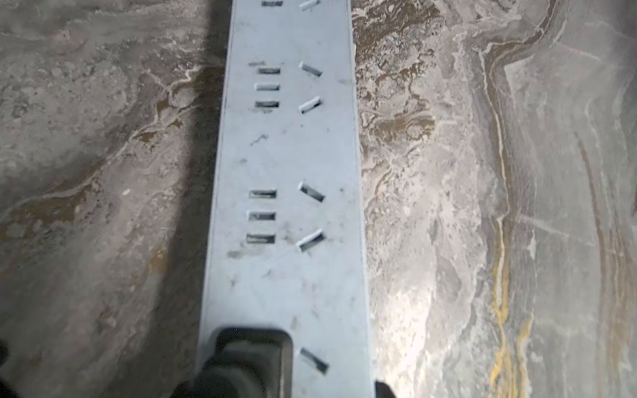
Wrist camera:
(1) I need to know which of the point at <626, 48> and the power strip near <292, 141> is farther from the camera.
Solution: the point at <626, 48>
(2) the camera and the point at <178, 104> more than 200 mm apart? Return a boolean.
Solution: false
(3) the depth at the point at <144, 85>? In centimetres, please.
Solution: 13.9 cm
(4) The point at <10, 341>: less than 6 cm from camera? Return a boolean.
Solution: false
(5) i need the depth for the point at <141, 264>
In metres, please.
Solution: 0.117 m
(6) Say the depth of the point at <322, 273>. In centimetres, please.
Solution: 9.4 cm
